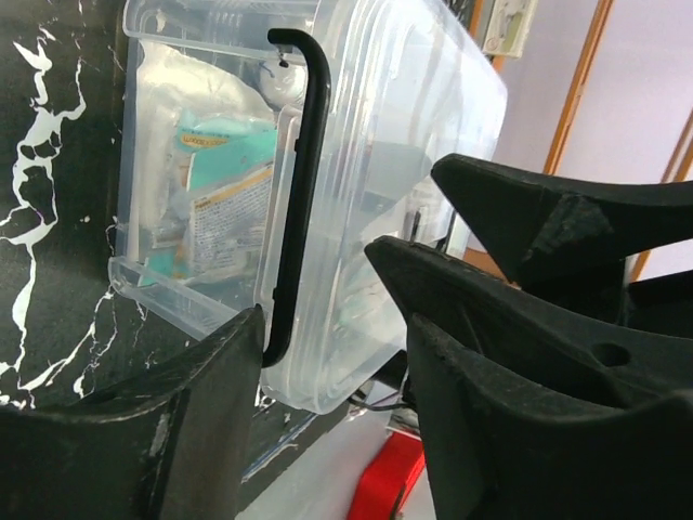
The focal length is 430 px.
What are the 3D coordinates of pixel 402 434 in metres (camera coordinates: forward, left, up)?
(0.993, -0.148, -0.404)

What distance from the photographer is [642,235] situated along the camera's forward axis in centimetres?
16.8

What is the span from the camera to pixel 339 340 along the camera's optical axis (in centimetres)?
17.1

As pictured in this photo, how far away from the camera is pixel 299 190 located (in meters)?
0.125

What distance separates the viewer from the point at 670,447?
1.25 inches

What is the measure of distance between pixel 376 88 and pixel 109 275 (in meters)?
0.169

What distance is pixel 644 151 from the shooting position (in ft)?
2.284

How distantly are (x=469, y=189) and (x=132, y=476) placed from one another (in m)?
0.172

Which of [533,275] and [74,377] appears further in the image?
[74,377]

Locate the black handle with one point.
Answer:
(301, 185)

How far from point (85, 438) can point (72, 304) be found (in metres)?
0.193

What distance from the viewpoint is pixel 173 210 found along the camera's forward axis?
220 mm

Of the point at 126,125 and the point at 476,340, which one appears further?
the point at 126,125

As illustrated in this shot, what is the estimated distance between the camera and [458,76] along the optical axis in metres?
0.196

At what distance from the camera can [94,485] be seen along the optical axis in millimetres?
50

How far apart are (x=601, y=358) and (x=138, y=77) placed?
0.716ft

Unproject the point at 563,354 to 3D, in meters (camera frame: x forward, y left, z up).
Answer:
(0.121, -0.064, -0.026)

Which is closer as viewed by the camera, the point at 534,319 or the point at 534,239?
the point at 534,319
